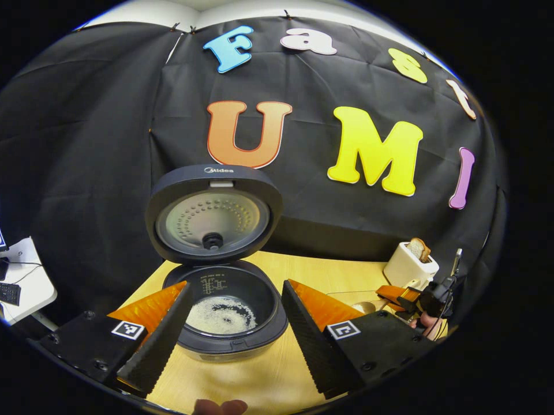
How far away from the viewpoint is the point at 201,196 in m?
0.219

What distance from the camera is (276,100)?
0.525 meters

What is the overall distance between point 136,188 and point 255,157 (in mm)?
516

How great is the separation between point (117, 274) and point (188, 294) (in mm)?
845

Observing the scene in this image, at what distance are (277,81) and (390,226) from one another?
2.267 feet

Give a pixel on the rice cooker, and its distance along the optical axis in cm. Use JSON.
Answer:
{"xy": [225, 311], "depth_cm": 31.7}

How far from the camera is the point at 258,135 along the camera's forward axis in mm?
566

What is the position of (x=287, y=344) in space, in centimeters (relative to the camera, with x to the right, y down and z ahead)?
(4.5, 34.4, 29.9)

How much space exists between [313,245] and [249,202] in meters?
0.456

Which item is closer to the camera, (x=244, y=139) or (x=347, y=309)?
(x=347, y=309)

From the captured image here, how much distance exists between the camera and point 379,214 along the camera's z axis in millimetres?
553

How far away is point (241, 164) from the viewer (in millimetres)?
593

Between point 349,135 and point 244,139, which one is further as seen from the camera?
point 244,139

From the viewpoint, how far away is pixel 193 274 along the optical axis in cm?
30.1

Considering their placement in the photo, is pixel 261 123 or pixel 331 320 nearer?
pixel 331 320

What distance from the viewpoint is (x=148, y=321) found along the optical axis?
0.064 metres

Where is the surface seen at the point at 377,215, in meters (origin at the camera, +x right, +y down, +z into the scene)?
(0.347, 0.030, 0.556)

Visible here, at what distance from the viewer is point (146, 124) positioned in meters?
0.544
